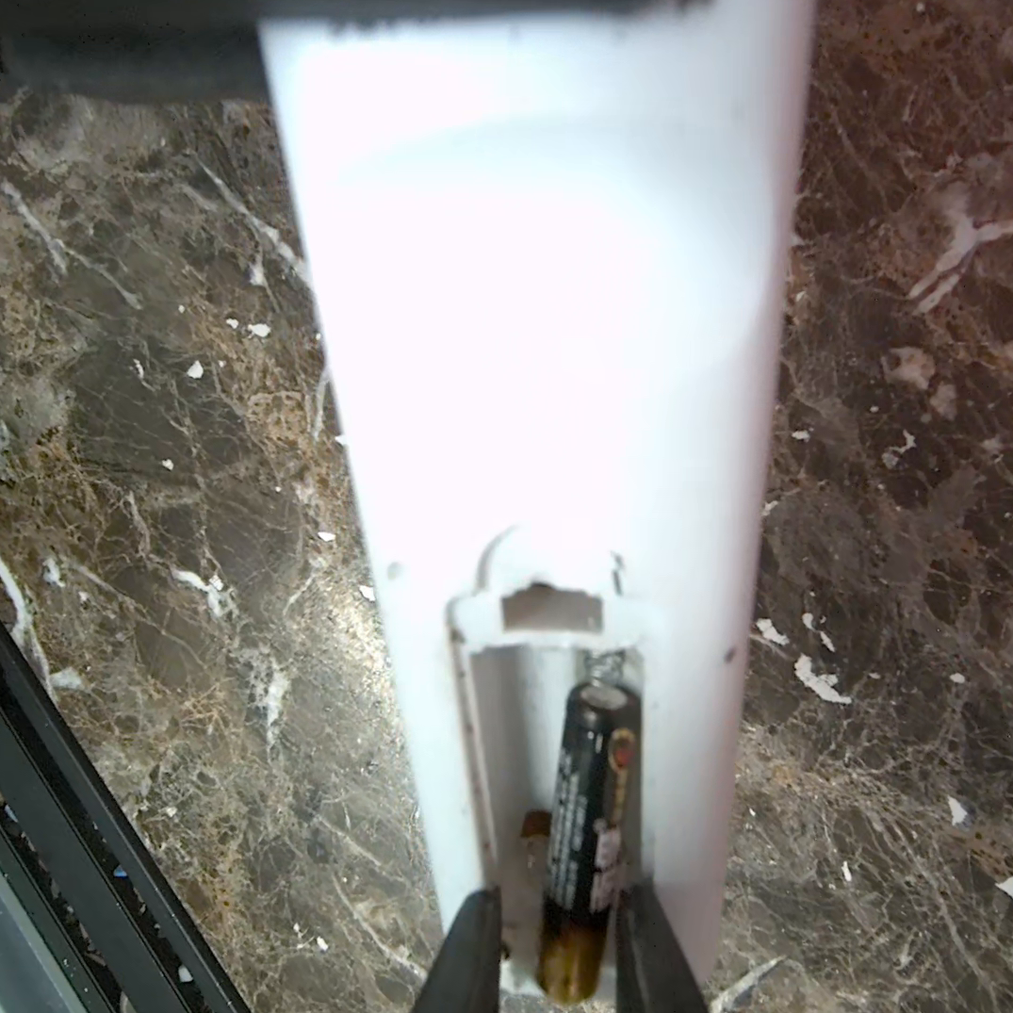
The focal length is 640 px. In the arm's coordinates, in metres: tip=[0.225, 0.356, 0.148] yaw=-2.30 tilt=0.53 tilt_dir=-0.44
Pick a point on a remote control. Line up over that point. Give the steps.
Remote control: at (539, 318)
Where the gripper would land: (547, 926)
Offset right in the image ≈ 0.005 m
Offset up in the image ≈ 0.072 m
Image right, in the arm's axes = (cos(yaw), sin(yaw)) = (cos(-2.30), sin(-2.30)) = (-0.666, -0.746)
Image up, in the arm's axes = (-sin(yaw), cos(yaw)) = (0.746, -0.666)
Move = offset right * image right + offset up * image up = 0.005 * (-0.666, -0.746) + 0.072 * (0.746, -0.666) = (0.050, -0.052) m
New position = tip + move = (0.225, 0.356) + (0.050, -0.052) = (0.275, 0.304) m
Length of the move = sqrt(0.050^2 + (-0.052)^2) = 0.072 m
Already lined up (within 0.02 m)? 0.072 >= 0.02, so no
